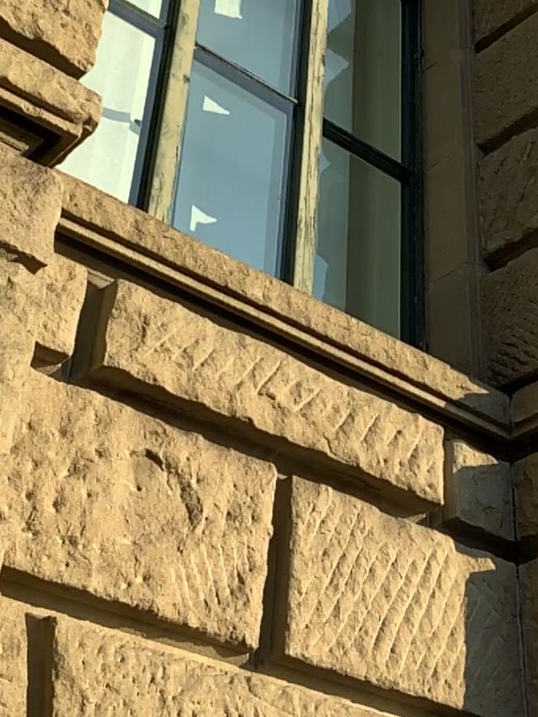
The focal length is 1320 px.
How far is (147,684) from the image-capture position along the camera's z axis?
111 inches

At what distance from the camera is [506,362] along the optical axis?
3923 millimetres

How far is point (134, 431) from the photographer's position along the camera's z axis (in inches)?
119

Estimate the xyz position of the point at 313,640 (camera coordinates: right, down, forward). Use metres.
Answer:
(0.11, 0.65, 3.13)

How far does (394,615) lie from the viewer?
131 inches

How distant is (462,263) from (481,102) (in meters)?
0.65

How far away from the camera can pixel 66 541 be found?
283 cm

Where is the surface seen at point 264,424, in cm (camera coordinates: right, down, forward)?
(-1, 16, 328)

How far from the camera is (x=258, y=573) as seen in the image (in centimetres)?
312

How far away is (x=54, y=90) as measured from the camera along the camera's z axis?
283 cm

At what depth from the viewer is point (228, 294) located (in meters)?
3.40

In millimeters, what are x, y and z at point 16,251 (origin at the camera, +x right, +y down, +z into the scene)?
(-495, -214, 2633)

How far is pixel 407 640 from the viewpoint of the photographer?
10.9 feet
